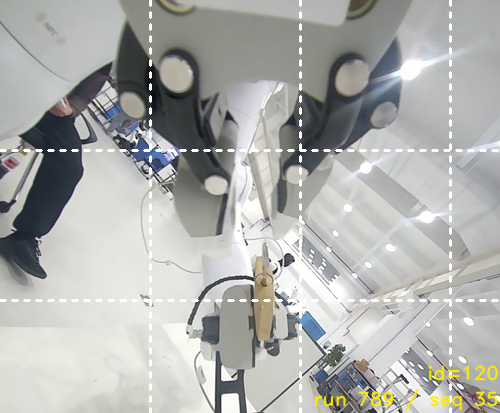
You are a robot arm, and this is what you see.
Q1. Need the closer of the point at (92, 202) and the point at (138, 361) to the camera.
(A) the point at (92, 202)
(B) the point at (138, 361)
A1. (B) the point at (138, 361)

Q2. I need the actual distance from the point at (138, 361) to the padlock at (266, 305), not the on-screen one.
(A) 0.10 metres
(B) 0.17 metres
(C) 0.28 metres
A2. (C) 0.28 metres

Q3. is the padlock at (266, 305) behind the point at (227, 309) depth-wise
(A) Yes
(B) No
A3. (B) No

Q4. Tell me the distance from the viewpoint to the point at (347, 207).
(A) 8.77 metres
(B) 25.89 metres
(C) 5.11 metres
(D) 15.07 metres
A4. (C) 5.11 metres

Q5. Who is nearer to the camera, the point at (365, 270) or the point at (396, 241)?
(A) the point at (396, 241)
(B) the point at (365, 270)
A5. (A) the point at (396, 241)

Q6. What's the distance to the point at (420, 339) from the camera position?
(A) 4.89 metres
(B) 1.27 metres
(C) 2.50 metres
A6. (A) 4.89 metres

